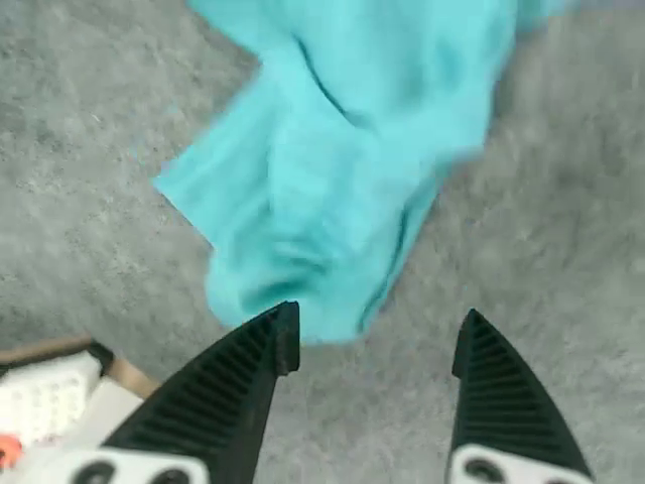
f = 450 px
Estimate how far pixel (390, 203) lies from the teal shirt located at (344, 171) in the physical scene.
The Euclidean distance from the teal shirt located at (344, 171) to pixel (390, 203) measures 1.1 inches.
What's the z-distance of pixel (352, 237) from the camera?
Seen from the camera, pixel (352, 237) lies at a depth of 9.1 inches.
distance camera the teal shirt located at (344, 171)
Measured from the camera, the teal shirt located at (344, 171) is 8.7 inches away.
Which of these is closer to the viewer: pixel (353, 358) or pixel (574, 133)?
In this photo, of pixel (353, 358) and pixel (574, 133), the one closer to the camera is pixel (574, 133).
